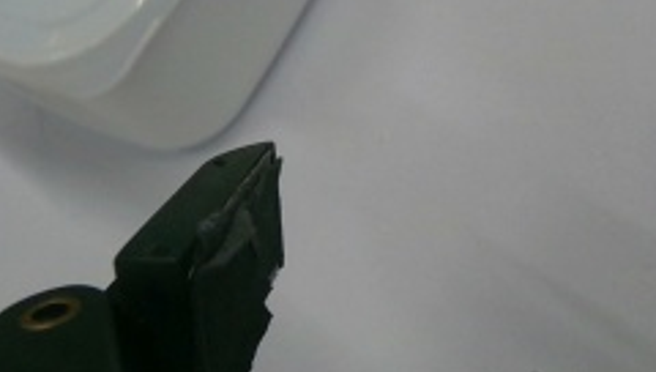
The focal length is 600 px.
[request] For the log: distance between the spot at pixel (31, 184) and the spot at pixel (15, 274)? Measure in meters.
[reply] 0.033 m
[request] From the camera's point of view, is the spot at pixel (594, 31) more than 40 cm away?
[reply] no
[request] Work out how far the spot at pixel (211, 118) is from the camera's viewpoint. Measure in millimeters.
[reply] 205 mm
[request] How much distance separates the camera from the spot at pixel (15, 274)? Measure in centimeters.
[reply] 21.8 cm
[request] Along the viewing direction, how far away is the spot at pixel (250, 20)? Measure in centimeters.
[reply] 19.9 cm
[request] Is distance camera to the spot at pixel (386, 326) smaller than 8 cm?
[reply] no
